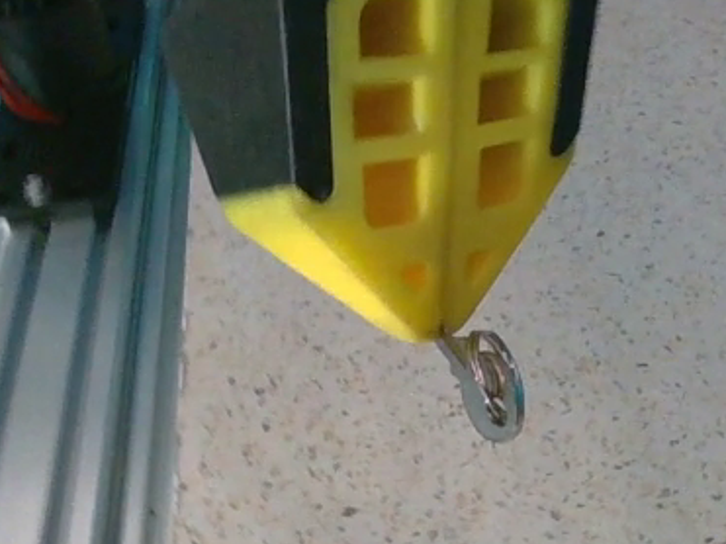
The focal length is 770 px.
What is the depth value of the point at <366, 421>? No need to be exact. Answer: Close to 29 cm.
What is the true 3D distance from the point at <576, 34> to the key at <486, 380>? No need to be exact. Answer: Straight line: 5 cm.
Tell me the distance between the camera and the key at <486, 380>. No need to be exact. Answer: 12 cm, roughly.
